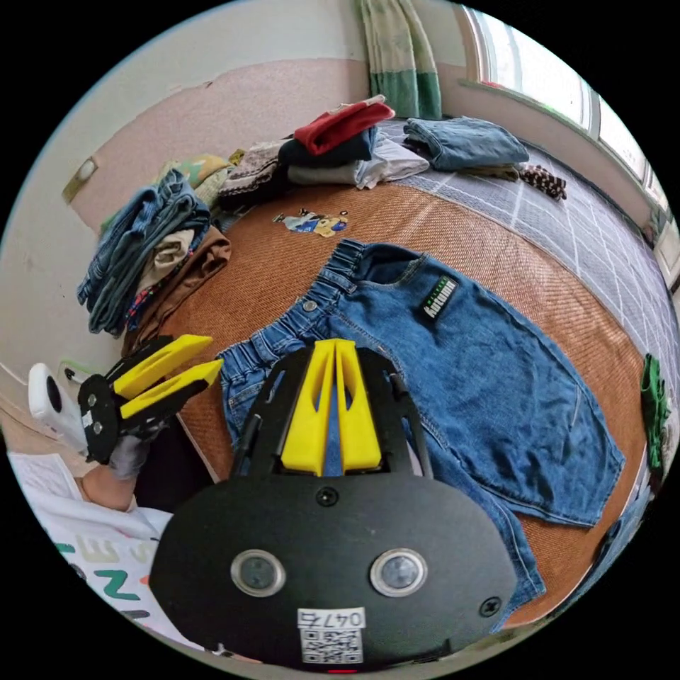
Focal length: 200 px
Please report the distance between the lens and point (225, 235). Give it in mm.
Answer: The camera is 399 millimetres from point (225, 235).
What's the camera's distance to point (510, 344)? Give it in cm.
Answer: The camera is 19.7 centimetres from point (510, 344).
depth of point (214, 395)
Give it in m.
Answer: 0.243 metres, roughly.
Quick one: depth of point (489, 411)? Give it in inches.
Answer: The camera is 6.9 inches from point (489, 411).
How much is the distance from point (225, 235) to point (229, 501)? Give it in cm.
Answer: That's roughly 54.4 centimetres.
